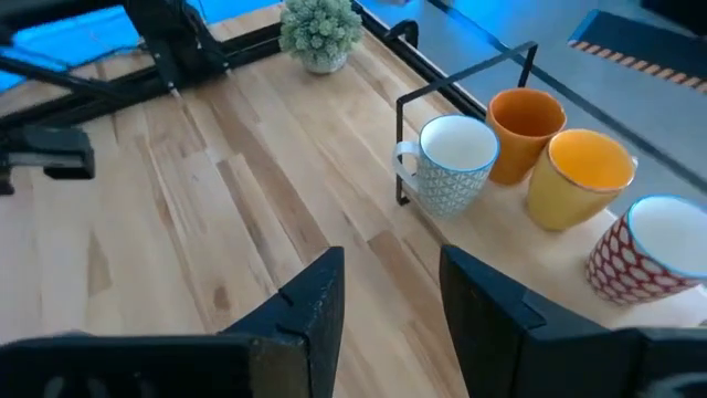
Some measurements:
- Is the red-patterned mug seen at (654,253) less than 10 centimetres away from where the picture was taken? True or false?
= false
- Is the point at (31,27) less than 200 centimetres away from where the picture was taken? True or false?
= true
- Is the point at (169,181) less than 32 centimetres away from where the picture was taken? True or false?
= false
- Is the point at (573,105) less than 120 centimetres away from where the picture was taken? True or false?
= false
